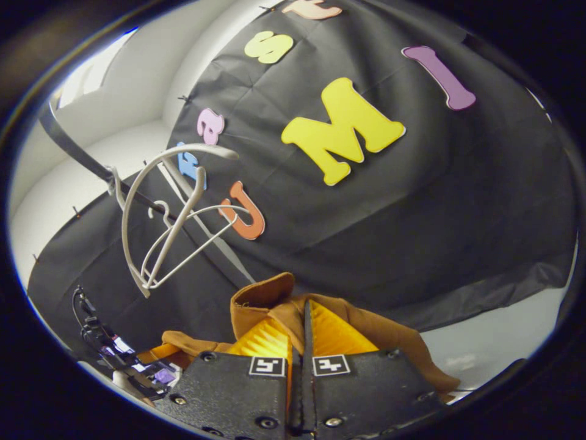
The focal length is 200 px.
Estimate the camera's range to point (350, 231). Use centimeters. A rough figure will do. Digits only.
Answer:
67
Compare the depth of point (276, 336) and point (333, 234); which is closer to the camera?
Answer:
point (276, 336)
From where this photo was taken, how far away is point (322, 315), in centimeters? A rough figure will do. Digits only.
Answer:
12
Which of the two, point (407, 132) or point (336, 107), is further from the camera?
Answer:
point (336, 107)
